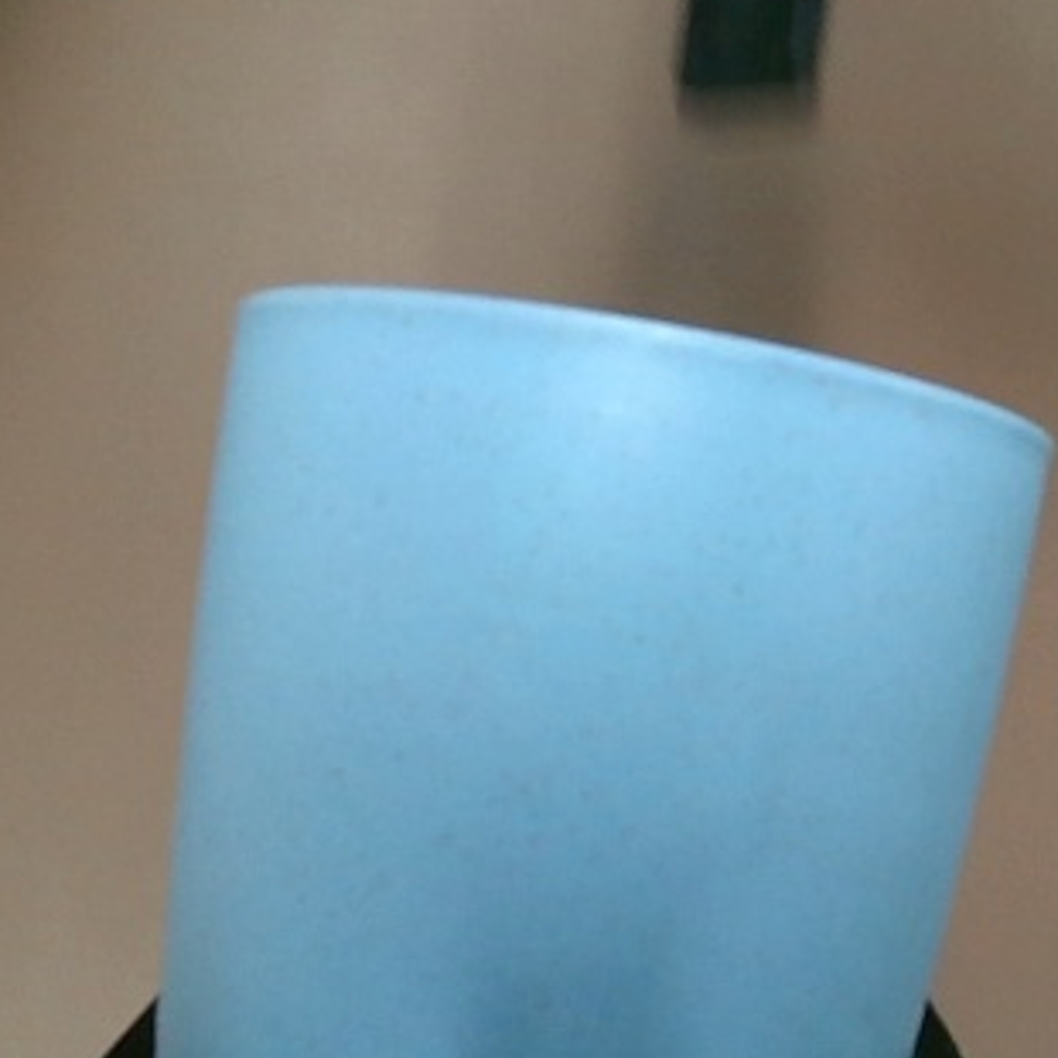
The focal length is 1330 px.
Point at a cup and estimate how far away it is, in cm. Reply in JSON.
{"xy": [592, 803], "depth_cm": 9.6}
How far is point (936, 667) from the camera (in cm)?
10.7
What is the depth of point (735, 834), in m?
0.10
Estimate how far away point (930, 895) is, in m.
0.12
